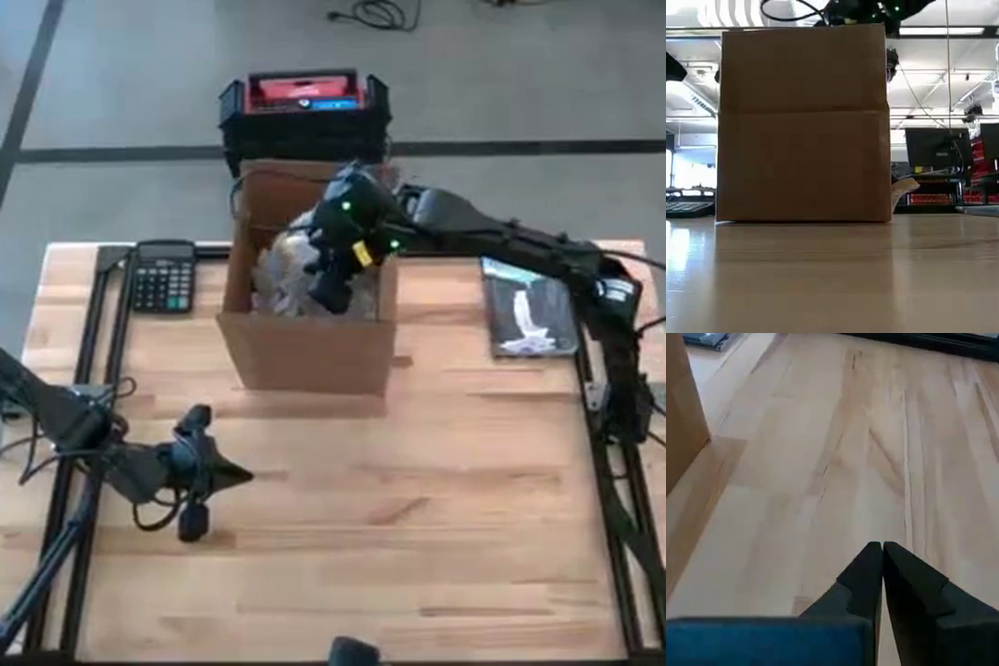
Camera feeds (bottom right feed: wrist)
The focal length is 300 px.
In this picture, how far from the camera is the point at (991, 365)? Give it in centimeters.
Close to 57.0cm.

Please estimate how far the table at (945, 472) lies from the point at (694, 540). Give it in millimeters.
Roughly 279mm in a straight line.

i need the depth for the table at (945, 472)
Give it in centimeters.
35.3cm or so.

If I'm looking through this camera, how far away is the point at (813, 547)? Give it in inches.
I'd estimate 10.6in.

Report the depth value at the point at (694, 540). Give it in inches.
Somewhere near 10.4in.

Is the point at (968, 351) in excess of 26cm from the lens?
Yes.

